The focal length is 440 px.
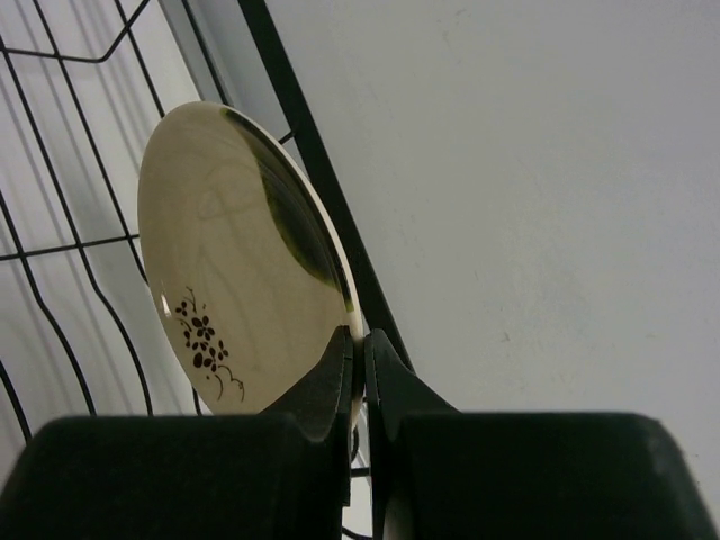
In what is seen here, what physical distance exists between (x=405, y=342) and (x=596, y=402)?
0.159 meters

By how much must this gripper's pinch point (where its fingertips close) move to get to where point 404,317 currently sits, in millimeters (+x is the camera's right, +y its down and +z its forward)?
(35, 16, 248)

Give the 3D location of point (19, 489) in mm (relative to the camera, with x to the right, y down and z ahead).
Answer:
(-24, 15, 31)

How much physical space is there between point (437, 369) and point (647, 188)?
0.214m

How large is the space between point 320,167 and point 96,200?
0.513ft

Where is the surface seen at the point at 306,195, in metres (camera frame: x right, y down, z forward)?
(-0.019, -0.025, 0.137)

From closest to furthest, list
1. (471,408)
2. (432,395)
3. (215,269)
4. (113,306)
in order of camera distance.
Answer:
(432,395) < (215,269) < (113,306) < (471,408)

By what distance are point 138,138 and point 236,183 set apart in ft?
0.618

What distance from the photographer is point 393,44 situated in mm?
346

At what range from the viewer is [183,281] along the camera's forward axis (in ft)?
0.686

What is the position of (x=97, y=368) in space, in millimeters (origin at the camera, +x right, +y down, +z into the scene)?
(-148, 51, 240)

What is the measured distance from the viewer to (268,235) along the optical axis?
16.7 cm

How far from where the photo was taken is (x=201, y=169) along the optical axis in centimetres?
17.1

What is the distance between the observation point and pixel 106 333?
24.9 cm

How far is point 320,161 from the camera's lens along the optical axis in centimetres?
21.1

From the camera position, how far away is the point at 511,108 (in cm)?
31.2

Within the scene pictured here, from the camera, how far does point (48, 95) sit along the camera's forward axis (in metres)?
0.269

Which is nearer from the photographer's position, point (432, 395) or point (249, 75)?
point (432, 395)

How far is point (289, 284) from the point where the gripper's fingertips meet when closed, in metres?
0.039

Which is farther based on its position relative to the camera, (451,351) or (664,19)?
(451,351)

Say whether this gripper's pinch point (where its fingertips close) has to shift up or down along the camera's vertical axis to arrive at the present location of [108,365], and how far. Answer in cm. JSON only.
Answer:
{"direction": "down", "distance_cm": 2.8}

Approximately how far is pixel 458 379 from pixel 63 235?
307 millimetres

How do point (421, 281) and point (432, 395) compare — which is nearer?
point (432, 395)

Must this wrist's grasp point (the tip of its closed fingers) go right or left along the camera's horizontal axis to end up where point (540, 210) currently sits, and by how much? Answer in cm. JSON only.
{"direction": "right", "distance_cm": 12.7}

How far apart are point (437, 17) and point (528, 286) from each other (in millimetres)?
211

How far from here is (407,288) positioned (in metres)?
0.389

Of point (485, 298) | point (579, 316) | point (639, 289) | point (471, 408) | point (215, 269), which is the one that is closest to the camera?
point (215, 269)
